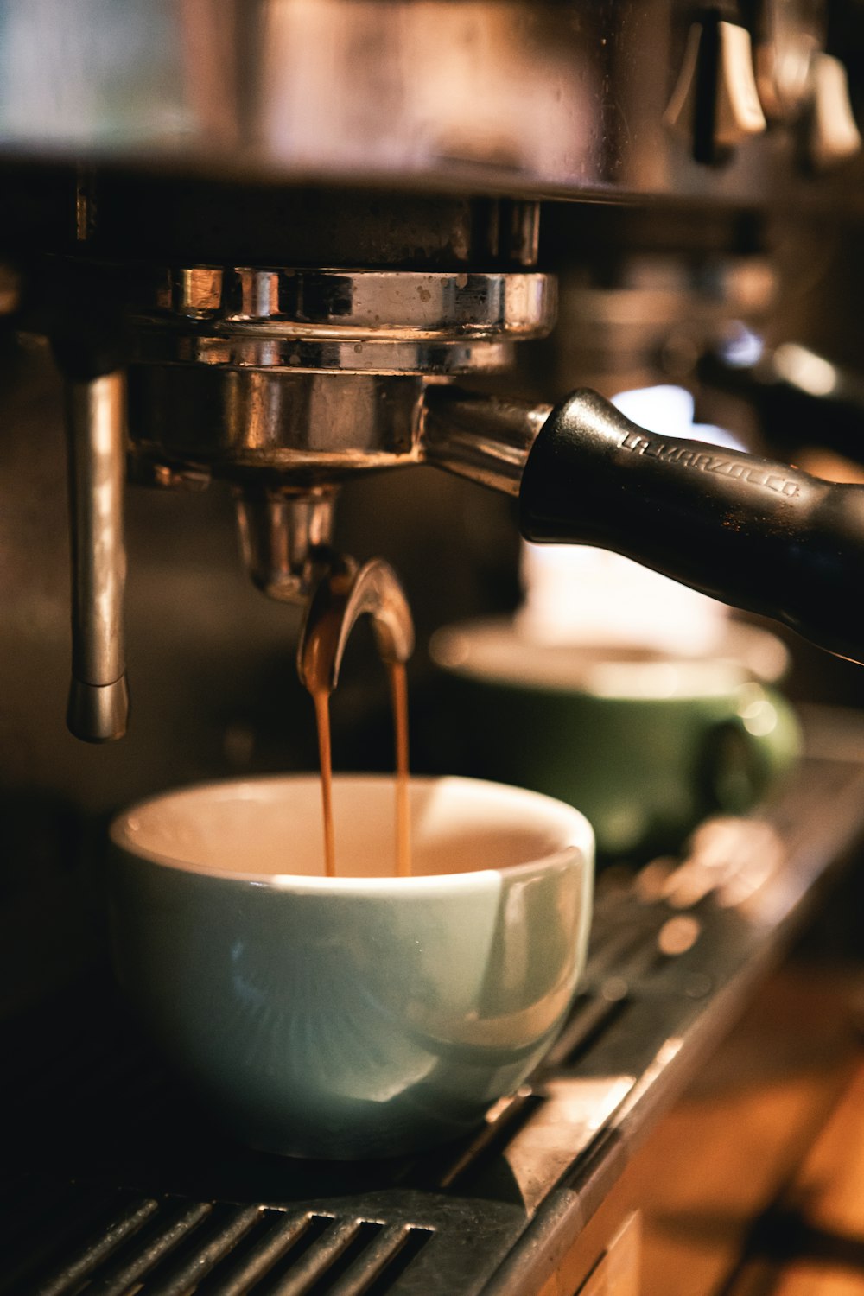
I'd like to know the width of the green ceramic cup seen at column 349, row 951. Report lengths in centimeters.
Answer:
~8.7 cm
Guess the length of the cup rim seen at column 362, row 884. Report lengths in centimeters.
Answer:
~9.0 cm
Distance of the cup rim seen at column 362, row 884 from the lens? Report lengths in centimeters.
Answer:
~43.8 cm
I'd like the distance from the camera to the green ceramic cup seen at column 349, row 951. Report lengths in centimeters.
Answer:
~43.8 cm
